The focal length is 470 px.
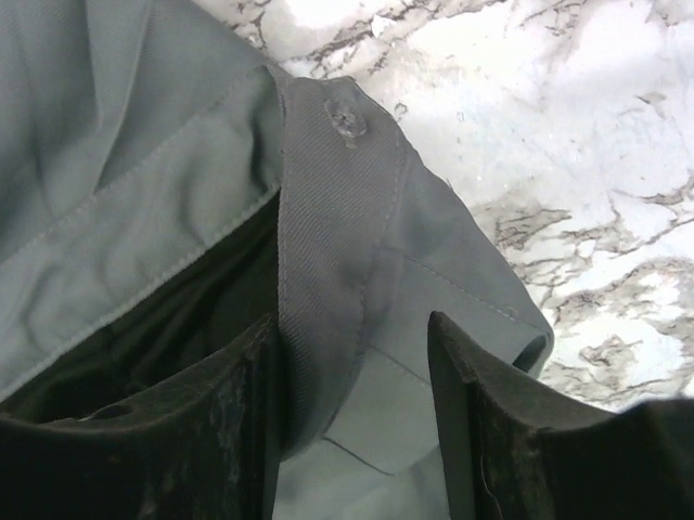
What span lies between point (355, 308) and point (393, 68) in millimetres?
121

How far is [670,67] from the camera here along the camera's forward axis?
216mm

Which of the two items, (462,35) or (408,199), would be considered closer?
(408,199)

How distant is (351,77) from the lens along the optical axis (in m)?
0.214

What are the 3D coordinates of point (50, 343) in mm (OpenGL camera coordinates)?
(-130, -37, -213)

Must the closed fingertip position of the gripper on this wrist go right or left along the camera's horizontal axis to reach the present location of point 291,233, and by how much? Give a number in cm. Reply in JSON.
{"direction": "left", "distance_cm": 2.1}

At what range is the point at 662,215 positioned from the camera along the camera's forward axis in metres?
0.236

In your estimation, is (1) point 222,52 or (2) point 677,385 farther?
(2) point 677,385

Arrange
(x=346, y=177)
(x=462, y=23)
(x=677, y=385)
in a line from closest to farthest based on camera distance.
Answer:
(x=346, y=177) → (x=462, y=23) → (x=677, y=385)

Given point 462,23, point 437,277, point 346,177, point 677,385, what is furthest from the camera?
point 677,385

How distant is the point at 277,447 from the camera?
4.77 inches

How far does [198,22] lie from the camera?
19.9 cm

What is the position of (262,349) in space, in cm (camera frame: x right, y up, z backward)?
(-1.9, -2.1, -11.1)

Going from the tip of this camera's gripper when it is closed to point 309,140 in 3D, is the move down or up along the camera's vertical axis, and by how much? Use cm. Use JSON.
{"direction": "up", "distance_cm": 6.0}

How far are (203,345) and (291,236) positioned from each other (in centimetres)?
9.3

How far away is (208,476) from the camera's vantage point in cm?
7.5

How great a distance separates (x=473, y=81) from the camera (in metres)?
0.217

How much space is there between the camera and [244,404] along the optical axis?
0.094 m

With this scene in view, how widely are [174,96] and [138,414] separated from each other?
0.166 metres

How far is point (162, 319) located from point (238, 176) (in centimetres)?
7.1

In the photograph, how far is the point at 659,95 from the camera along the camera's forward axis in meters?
0.220

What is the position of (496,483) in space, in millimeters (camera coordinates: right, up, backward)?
(21, -31, -64)

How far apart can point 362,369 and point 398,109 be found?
0.122m

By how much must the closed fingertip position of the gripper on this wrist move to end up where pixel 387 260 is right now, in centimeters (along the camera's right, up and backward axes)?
(1.0, 2.0, -1.7)

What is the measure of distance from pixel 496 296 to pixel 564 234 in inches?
2.72

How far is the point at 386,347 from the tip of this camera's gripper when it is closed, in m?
0.029
